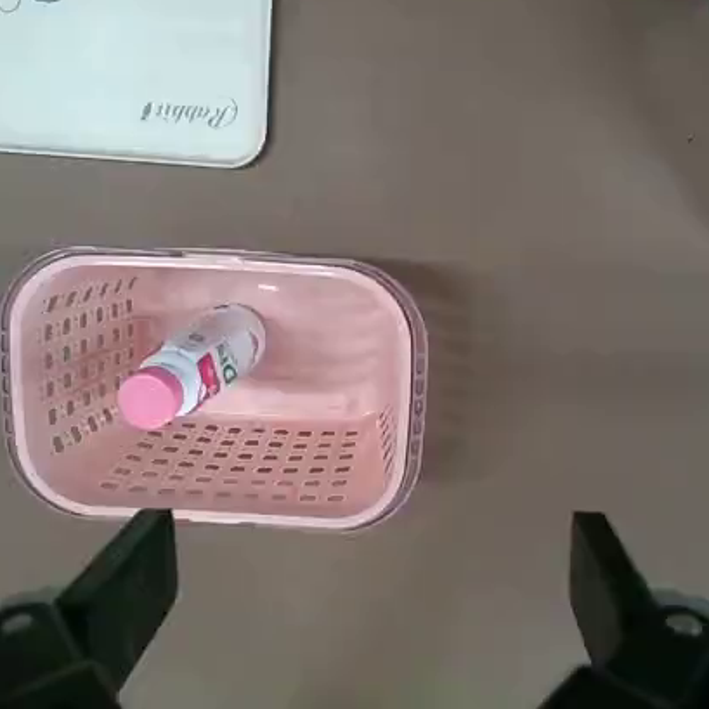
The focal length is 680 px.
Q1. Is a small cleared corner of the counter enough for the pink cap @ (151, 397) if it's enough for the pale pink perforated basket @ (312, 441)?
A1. yes

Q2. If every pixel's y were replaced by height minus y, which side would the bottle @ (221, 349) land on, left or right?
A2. left

